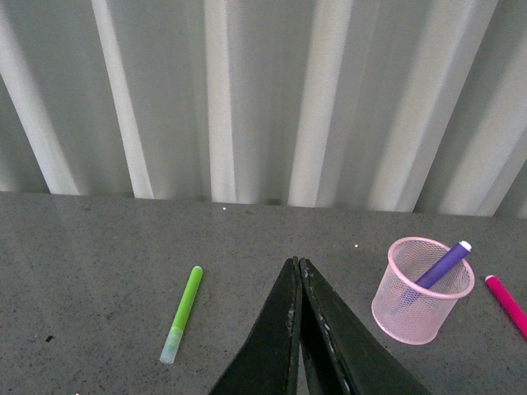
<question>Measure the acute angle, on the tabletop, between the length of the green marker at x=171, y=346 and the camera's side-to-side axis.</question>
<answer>84 deg.</answer>
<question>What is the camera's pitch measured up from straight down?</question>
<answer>57 deg.</answer>
